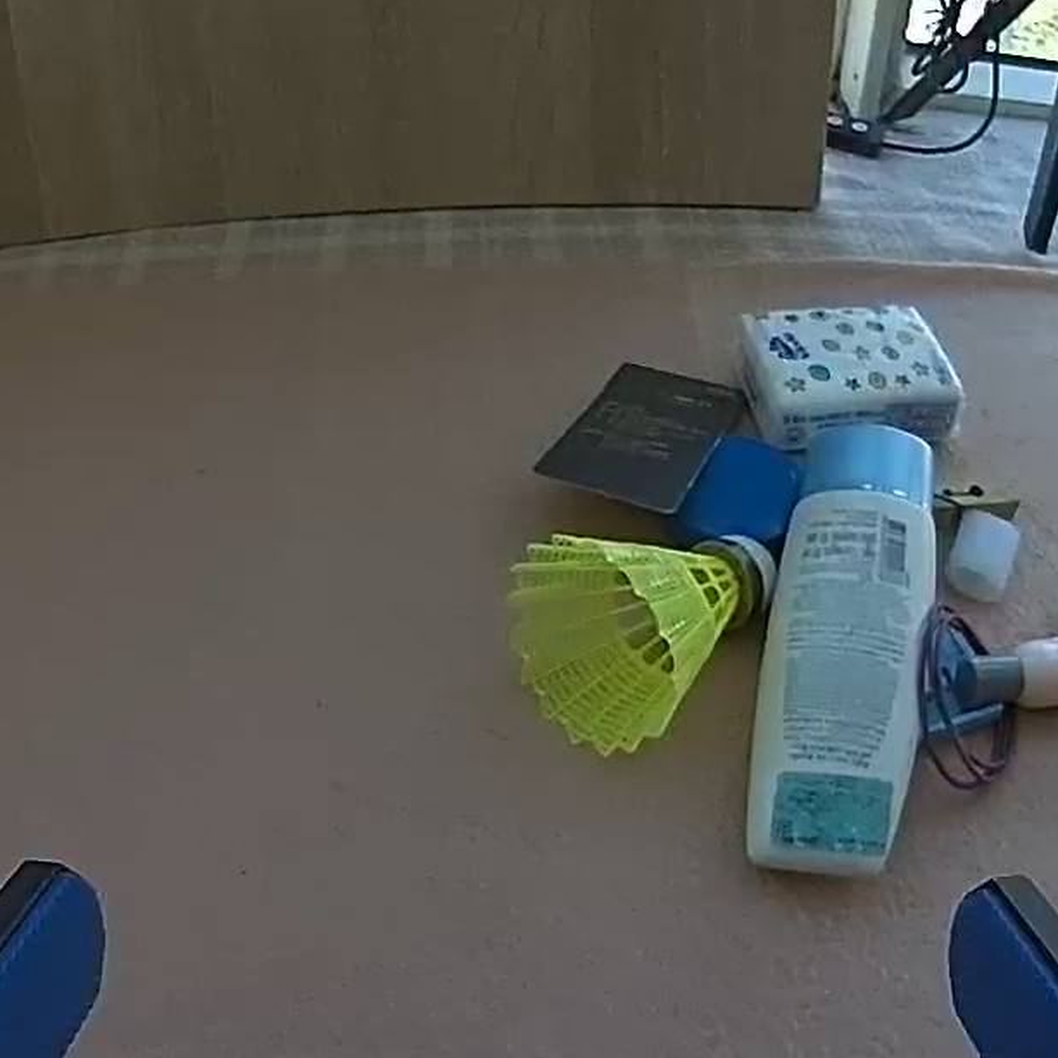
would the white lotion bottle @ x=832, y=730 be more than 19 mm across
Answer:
yes
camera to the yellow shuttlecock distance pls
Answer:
290 mm
